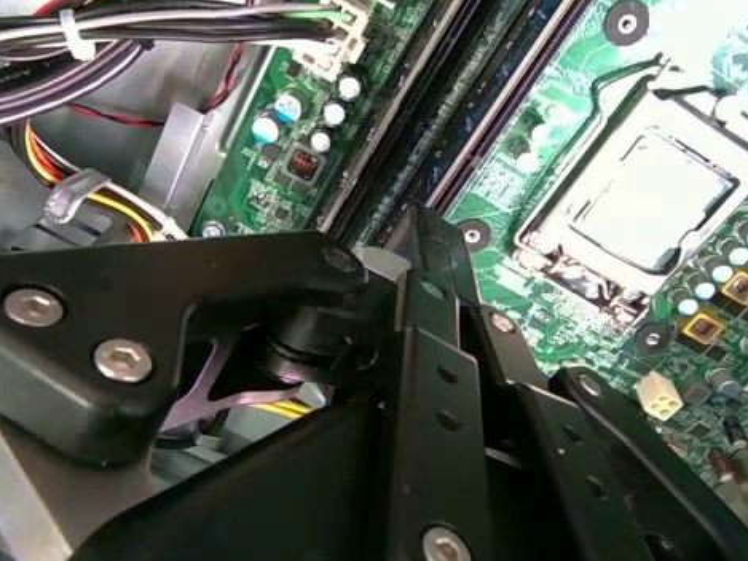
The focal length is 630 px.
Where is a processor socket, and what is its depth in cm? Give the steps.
Pixel: (656, 174)
Endpoints: (582, 297), (705, 90)
Size in the image = sqrt((705 - 582)^2 + (297 - 90)^2) = 241 px
Actual size: about 7.3 cm
Depth = focal length * actual size / size in the image = 630 * 7.3 / 241 = 19.1 cm
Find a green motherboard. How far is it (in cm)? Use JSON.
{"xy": [673, 217], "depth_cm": 19.2}
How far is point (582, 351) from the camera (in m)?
0.226
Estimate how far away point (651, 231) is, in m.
0.195
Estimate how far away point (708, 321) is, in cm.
21.0
